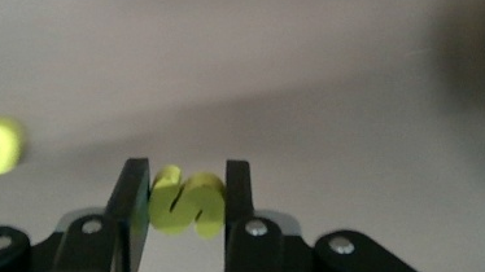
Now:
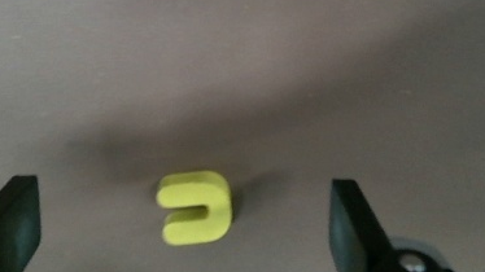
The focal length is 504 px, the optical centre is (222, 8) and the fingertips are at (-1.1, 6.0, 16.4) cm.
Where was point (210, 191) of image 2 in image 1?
[2, 133]
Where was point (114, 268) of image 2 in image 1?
out of view
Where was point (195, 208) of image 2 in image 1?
out of view
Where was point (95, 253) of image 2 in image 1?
out of view
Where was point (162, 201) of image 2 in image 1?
out of view
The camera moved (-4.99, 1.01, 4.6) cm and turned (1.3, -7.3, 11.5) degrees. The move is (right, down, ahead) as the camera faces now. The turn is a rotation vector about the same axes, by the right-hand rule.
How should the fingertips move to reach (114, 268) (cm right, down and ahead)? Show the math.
Same point in image 1: out of view, so can't triangulate
Depth by eye ≈ 18.5 cm
Right of the camera ≈ -4.0 cm
Down from the camera ≈ 9.7 cm
From the fingertips = (right, down, depth) − fingertips = (-4.0, 9.7, 18.5) − (-1.1, 6.0, 16.4) = (-2.9, 3.7, 2.1) cm
Would closing now pinch that exact spot? no
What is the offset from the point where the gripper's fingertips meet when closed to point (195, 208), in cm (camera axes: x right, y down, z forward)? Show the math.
Same point in image 1: out of view, so can't triangulate
Depth by eye ≈ 17.8 cm
Right of the camera = (x − centre x) × depth ÷ focal length = (195 − 222) × 17.8 ÷ 504 = -1.0 cm
Down from the camera = (y − centre y) × depth ÷ focal length = (208 − 8) × 17.8 ÷ 504 = 7.1 cm
From the fingertips = (right, down, depth) − fingertips = (-1.0, 7.1, 17.8) − (-1.1, 6.0, 16.4) = (0.1, 1.1, 1.4) cm
Would closing now pinch that exact spot? maybe
